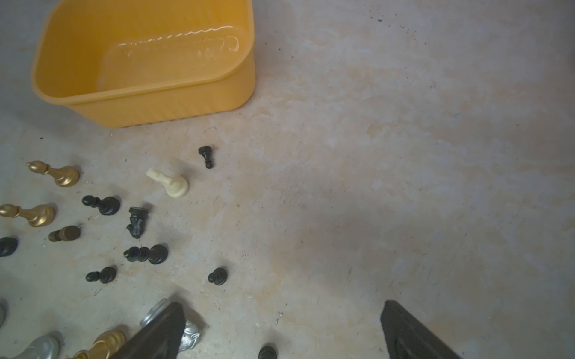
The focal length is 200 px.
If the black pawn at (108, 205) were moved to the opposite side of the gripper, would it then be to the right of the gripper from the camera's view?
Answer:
Yes
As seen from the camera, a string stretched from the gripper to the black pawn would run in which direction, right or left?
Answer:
Left
